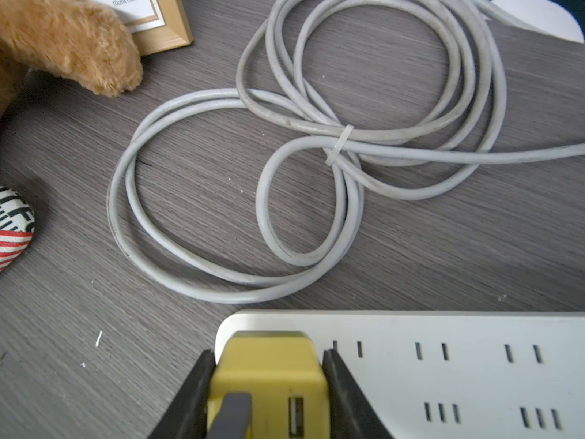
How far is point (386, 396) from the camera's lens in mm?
122

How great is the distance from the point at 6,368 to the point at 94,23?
0.807ft

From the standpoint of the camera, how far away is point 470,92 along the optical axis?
7.72 inches

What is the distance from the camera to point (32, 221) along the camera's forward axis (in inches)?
6.75

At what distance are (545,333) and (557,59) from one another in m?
0.21

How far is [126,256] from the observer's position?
6.42 inches

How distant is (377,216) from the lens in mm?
179

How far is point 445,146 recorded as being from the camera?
18.7 centimetres

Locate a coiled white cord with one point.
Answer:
(312, 171)

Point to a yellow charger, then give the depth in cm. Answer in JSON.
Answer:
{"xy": [266, 383], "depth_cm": 7.3}

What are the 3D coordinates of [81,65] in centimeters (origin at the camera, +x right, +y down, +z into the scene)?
(-17.0, -11.6, 18.4)

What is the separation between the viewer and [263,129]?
200 millimetres

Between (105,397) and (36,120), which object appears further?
(36,120)

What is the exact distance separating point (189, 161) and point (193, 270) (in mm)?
83

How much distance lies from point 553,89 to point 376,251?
0.18 metres

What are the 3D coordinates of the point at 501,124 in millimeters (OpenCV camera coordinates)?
(149, -64, 192)

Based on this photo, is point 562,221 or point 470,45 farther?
point 470,45

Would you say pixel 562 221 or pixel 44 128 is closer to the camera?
pixel 562 221

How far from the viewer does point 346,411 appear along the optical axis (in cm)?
6.7

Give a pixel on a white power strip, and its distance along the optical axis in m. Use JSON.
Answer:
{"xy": [465, 361], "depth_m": 0.128}
